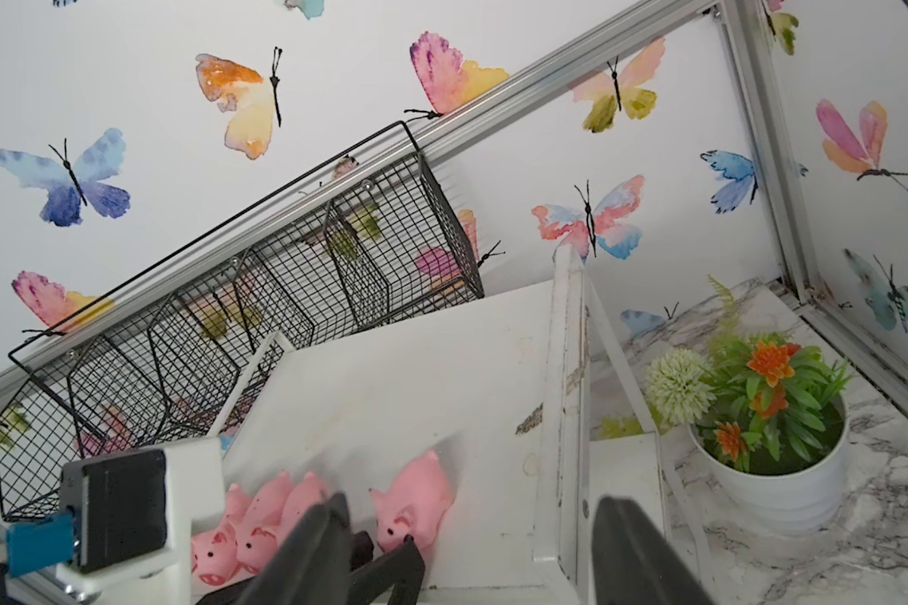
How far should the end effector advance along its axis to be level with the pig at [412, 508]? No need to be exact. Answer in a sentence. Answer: For the fingertips to be even with the pig at [412, 508], the arm must advance 0.12 m.
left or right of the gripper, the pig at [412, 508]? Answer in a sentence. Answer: To center on the pig at [412, 508], the arm must translate left.
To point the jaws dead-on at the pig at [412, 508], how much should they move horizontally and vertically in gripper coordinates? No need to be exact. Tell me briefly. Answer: The gripper should go 0.02 m left and 0.15 m down.
